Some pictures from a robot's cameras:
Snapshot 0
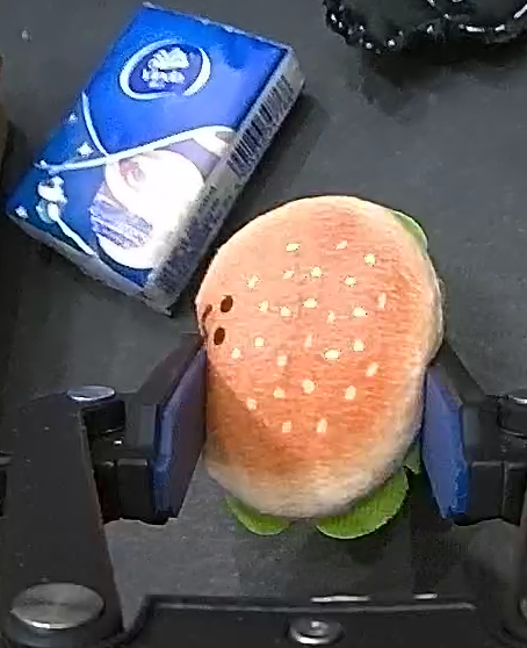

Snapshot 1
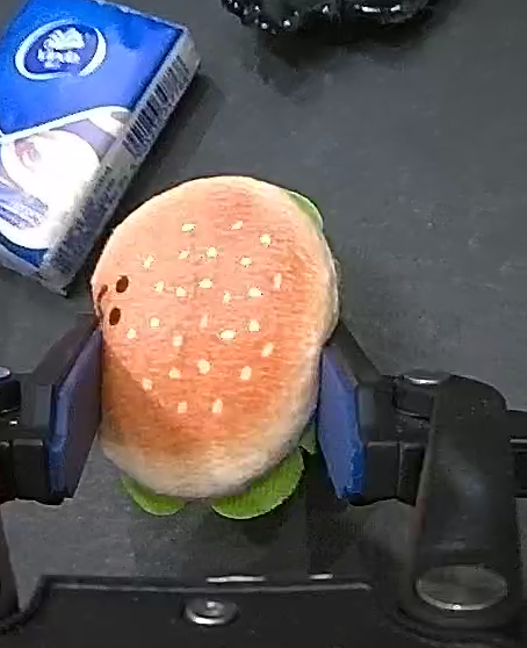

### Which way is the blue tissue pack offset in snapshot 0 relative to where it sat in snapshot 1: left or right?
Right.

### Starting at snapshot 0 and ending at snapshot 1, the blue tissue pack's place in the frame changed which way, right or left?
Left.

